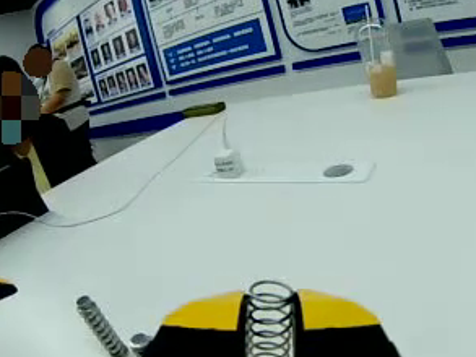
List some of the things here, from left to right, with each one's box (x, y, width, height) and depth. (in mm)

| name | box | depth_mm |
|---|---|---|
| small metal cylinder | [128, 333, 25, 24] | 148 |
| white cylindrical adapter | [214, 148, 30, 30] | 504 |

